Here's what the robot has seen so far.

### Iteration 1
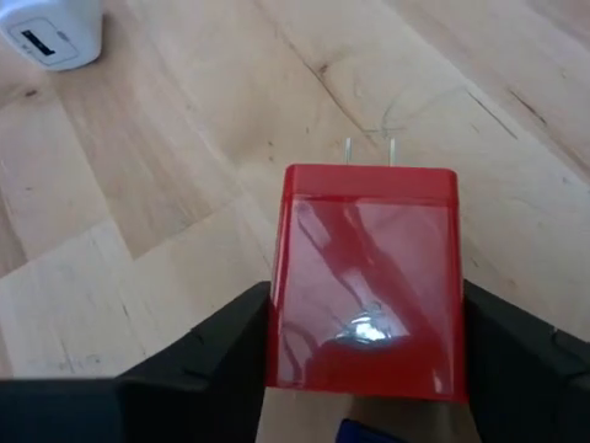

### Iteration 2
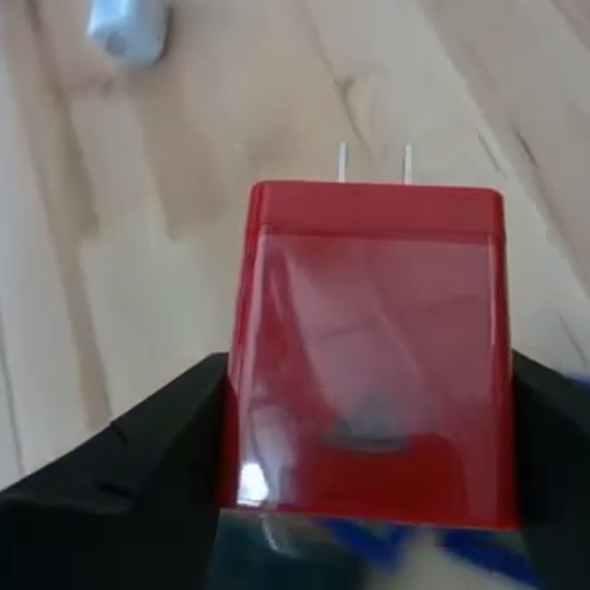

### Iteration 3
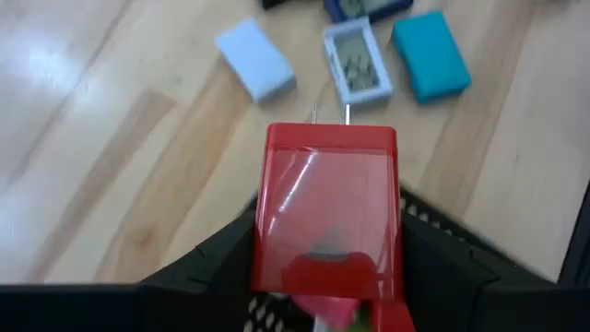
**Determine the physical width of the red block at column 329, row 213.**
~4.2 centimeters

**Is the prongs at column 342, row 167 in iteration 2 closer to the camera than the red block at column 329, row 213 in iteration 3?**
No

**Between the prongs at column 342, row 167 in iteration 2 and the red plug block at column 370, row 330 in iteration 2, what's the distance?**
~14.3 centimeters

